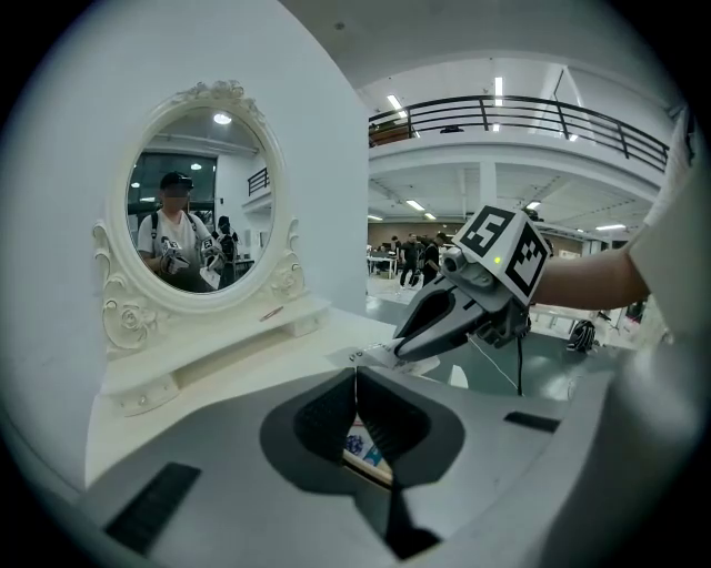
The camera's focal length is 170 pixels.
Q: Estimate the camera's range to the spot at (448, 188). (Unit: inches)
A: 128.2
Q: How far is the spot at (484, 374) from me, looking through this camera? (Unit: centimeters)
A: 117.4
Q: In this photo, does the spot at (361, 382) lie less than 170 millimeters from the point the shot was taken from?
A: yep
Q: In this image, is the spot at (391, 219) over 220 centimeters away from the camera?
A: yep
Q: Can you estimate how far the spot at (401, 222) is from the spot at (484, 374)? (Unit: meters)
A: 4.936
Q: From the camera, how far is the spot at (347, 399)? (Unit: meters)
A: 0.092
